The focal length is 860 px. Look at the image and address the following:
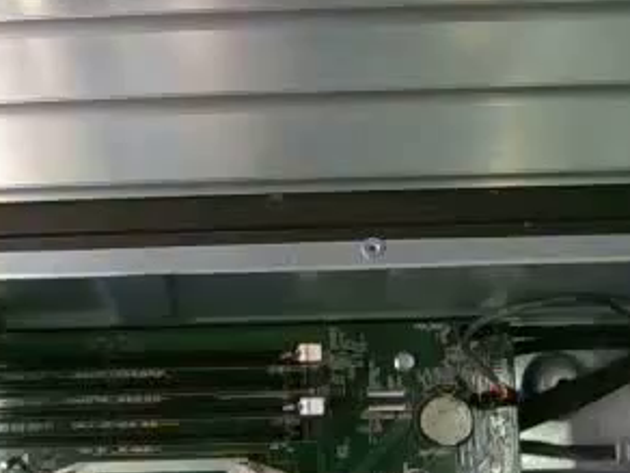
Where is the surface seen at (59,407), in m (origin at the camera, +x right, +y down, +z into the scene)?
(-0.102, 0.068, 0.327)

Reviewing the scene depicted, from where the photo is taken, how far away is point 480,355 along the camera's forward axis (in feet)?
1.166

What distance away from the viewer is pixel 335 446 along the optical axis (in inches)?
13.36

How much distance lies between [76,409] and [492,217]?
194mm

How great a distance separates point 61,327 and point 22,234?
15.1cm

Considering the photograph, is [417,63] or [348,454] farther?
[417,63]

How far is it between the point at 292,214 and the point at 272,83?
205 millimetres

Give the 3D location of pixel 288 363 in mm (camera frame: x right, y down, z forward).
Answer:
(-11, 51, 340)

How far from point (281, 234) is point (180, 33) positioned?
22.5 centimetres

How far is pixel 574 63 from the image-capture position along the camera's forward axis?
1.362ft

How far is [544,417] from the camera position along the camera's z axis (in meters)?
0.365

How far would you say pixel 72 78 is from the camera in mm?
390

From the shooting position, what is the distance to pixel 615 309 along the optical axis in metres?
0.337

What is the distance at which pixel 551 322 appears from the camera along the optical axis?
1.224 ft

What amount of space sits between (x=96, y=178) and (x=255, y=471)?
0.149m

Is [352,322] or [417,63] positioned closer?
[352,322]

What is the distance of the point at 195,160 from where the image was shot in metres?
0.386

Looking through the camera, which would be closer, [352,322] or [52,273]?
[52,273]

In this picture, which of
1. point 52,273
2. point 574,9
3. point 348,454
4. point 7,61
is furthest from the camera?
point 574,9

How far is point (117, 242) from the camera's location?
0.647 feet

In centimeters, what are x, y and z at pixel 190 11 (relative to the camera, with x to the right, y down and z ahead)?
(-5.8, -10.3, 40.4)

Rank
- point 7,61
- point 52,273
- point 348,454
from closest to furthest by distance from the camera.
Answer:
point 52,273
point 348,454
point 7,61
